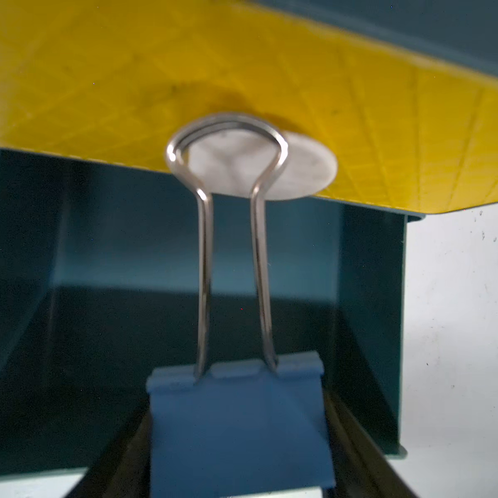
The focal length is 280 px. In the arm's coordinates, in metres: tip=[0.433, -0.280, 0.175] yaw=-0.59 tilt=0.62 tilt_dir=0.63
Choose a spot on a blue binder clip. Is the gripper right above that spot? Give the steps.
Blue binder clip: pixel (236, 435)
Spot straight below the gripper: (241, 401)
Error right in the image: about -0.007 m
Error up in the image: about -0.001 m
Image right, in the arm's axes = (cos(yaw), sin(yaw)) = (cos(-0.59), sin(-0.59)) = (0.831, -0.556)
Image up, in the arm's axes = (-sin(yaw), cos(yaw)) = (0.556, 0.831)
Move = error right * image right + error up * image up = -0.007 * (0.831, -0.556) + (-0.001) * (0.556, 0.831) = (-0.006, 0.003) m
Target = tip + move = (0.433, -0.280) + (-0.006, 0.003) = (0.427, -0.277) m
Distance to move = sqrt((-0.006)^2 + 0.003^2) = 0.007 m
Lined up (within 0.02 m)? 0.007 < 0.02, so yes
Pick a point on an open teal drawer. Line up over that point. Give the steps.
Open teal drawer: pixel (20, 302)
Spot straight below the gripper: (241, 401)
Error right in the image: about -0.091 m
Error up in the image: about 0.028 m
Image right, in the arm's axes = (cos(yaw), sin(yaw)) = (cos(-0.59), sin(-0.59)) = (0.831, -0.556)
Image up, in the arm's axes = (-sin(yaw), cos(yaw)) = (0.556, 0.831)
Move = error right * image right + error up * image up = -0.091 * (0.831, -0.556) + 0.028 * (0.556, 0.831) = (-0.060, 0.074) m
Target = tip + move = (0.433, -0.280) + (-0.060, 0.074) = (0.373, -0.206) m
Distance to move = sqrt((-0.060)^2 + 0.074^2) = 0.095 m
Lined up to begin with (within 0.02 m)? 0.095 >= 0.02, so no
